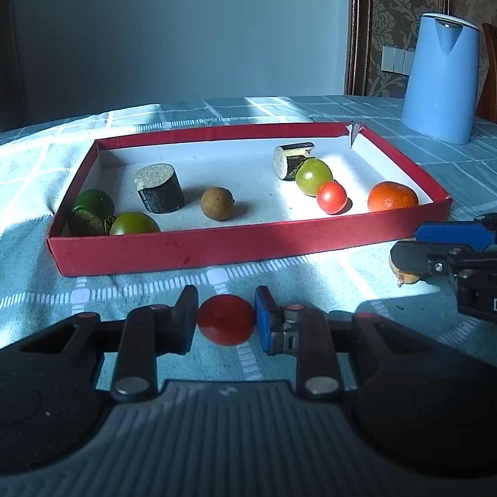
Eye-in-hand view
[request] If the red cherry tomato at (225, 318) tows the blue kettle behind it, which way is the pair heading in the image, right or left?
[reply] left
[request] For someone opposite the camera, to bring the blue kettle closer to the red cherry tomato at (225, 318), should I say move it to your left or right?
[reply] right
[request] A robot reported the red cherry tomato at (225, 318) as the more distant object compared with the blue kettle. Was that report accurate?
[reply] no
